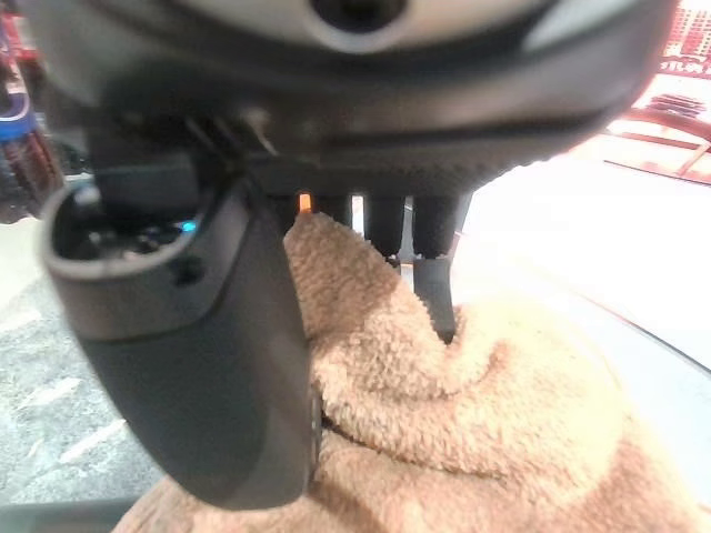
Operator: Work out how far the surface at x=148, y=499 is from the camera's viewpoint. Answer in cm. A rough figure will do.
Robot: around 9 cm
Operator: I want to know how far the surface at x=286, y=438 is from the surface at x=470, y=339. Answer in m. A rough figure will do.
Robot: around 0.05 m
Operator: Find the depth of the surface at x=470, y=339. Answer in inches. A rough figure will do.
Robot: around 3 in
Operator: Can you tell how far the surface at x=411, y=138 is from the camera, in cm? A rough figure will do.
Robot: around 5 cm
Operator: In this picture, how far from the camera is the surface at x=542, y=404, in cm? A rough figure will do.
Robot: around 8 cm
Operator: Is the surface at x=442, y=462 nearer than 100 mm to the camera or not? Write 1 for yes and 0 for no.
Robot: 1
